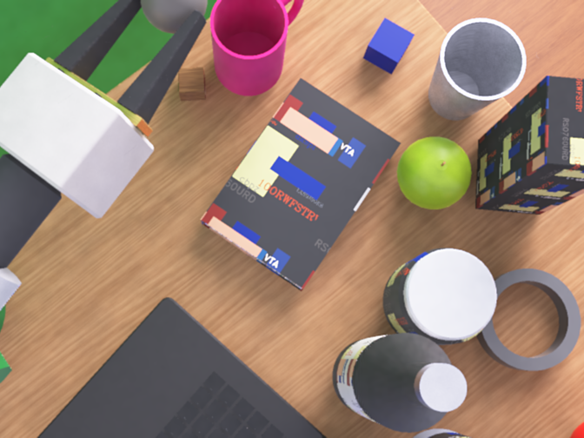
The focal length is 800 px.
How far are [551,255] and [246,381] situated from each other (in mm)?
340

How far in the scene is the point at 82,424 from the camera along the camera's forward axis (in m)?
0.772

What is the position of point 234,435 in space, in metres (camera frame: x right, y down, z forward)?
(-0.056, 0.211, 0.779)

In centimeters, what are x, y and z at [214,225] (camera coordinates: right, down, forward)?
(-7.8, 0.7, 79.8)

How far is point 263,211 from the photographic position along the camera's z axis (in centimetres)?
80.3

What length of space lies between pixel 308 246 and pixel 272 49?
0.195 meters

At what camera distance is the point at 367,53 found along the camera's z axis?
2.787 ft

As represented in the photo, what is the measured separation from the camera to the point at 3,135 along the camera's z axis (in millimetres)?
475

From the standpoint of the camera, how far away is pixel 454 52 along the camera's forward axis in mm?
821

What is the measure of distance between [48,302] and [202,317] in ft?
0.515

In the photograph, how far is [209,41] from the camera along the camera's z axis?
85.9 cm

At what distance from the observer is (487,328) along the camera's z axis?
31.48 inches

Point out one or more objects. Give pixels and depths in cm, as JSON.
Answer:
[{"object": "box", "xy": [554, 145], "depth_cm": 65.4}, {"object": "cup", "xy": [475, 68], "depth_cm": 84.7}, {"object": "block", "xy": [388, 45], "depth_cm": 83.2}]

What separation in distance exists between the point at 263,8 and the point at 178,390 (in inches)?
15.23

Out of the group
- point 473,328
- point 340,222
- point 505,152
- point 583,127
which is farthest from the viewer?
point 340,222

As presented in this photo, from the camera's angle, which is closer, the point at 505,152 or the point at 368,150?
the point at 505,152

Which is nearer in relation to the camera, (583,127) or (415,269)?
(583,127)

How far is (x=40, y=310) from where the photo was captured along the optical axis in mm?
800
